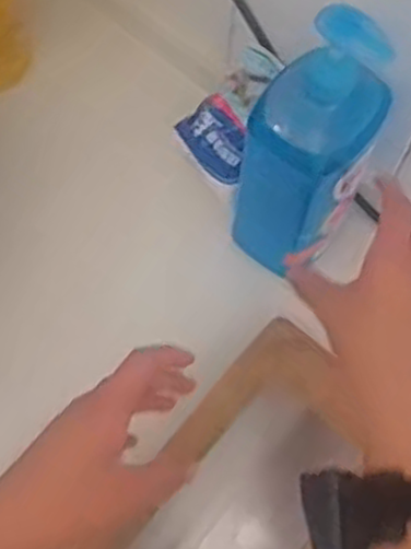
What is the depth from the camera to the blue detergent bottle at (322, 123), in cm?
62.4
